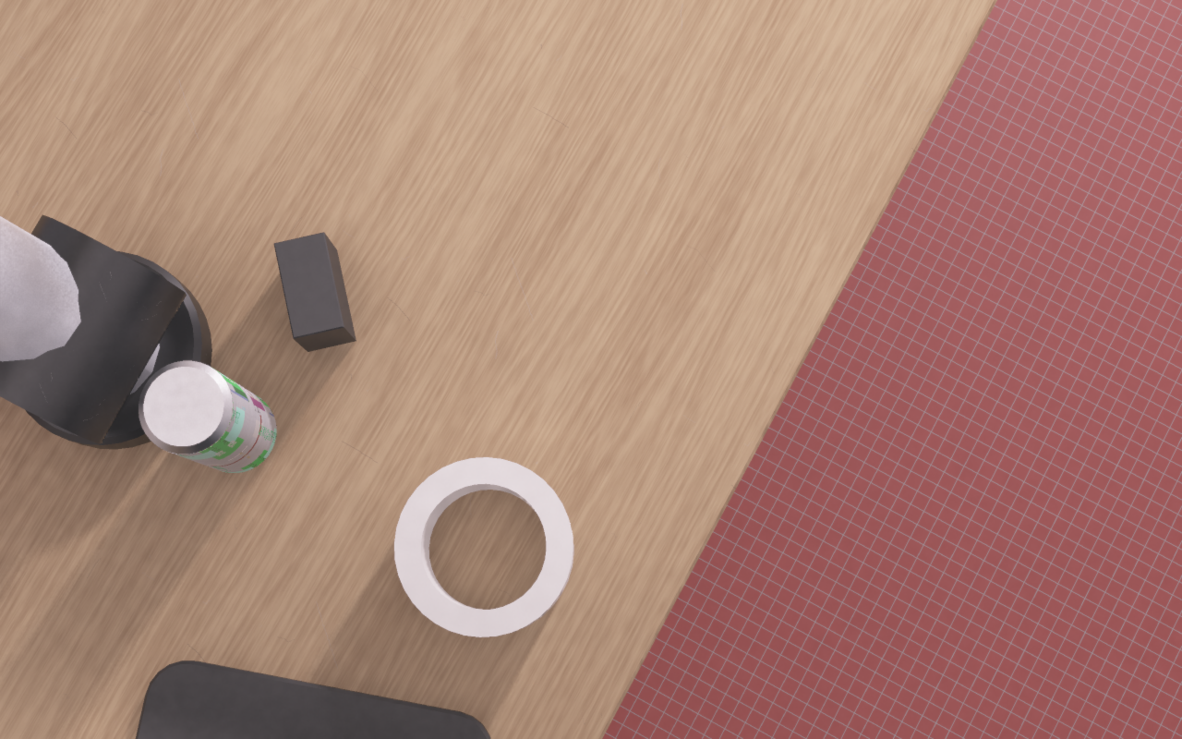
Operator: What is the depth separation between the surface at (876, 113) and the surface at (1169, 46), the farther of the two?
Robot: The surface at (1169, 46) is 27.7 in farther back.
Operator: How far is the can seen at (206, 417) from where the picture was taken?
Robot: 35.1 in from the camera.
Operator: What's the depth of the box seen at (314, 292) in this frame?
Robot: 38.8 in, roughly.
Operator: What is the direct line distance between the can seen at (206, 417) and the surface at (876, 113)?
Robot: About 18.8 in apart.
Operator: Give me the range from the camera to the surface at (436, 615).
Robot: Approximately 37.8 in.
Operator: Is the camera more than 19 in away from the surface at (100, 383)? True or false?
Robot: True
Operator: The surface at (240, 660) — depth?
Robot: About 39.5 in.
